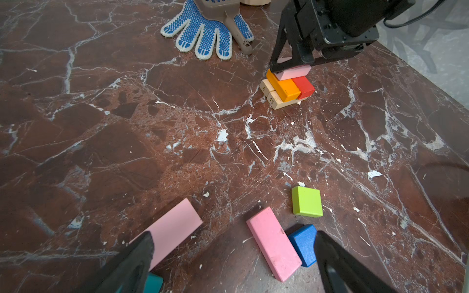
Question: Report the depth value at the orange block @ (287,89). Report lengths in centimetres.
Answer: about 25.5 centimetres

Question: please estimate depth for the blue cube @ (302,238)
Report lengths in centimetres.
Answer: about 17.9 centimetres

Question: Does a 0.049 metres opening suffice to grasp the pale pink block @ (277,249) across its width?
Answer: yes

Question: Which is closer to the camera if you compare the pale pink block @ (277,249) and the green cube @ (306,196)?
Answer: the pale pink block

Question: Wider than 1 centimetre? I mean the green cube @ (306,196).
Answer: yes

